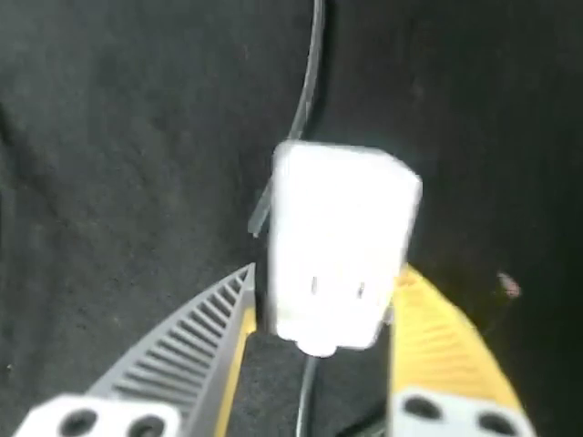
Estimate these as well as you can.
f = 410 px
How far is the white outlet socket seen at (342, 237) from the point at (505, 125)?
~5.5cm

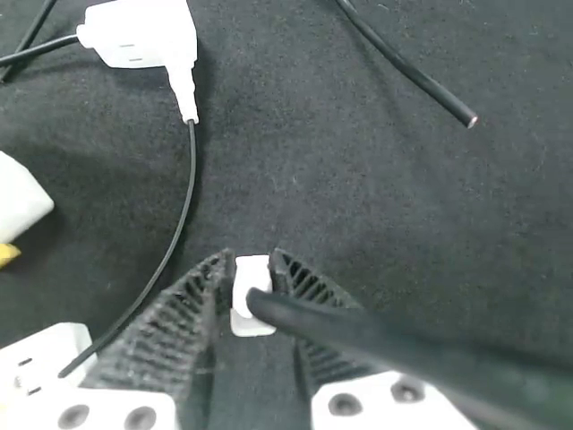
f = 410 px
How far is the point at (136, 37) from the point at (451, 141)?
~16.3cm

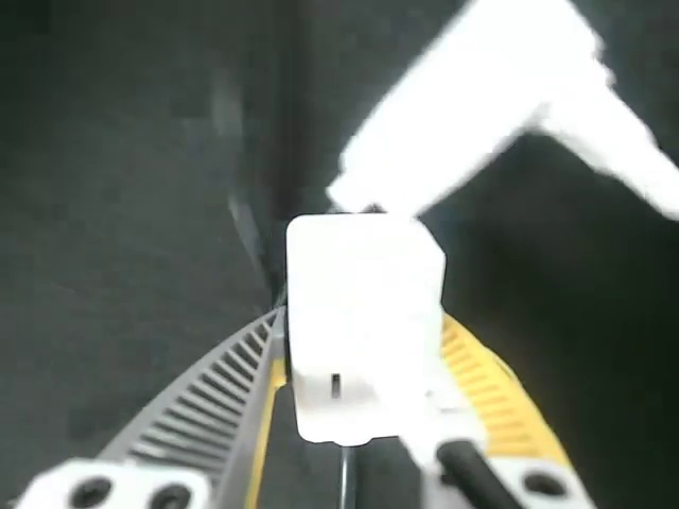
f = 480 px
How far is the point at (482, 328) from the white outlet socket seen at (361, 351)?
~3.5cm

